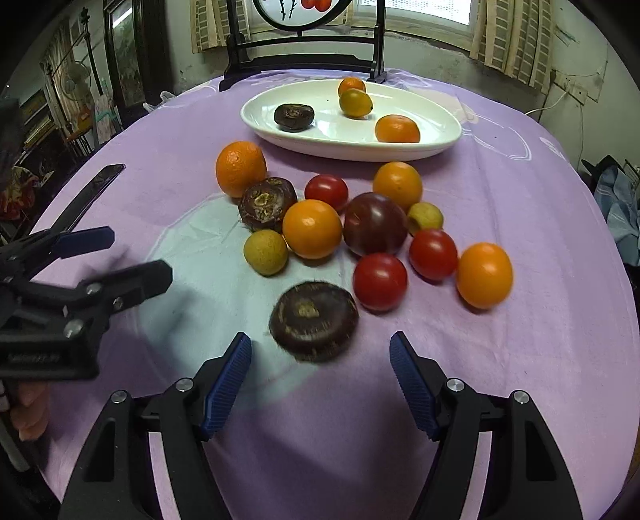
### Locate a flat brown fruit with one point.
<314, 326>

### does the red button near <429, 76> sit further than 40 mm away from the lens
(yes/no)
I don't see a red button.

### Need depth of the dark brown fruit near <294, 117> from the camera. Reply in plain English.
In this image, the depth of the dark brown fruit near <294, 117> is roughly 219 mm.

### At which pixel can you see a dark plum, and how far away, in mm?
<375, 224>, 127 mm

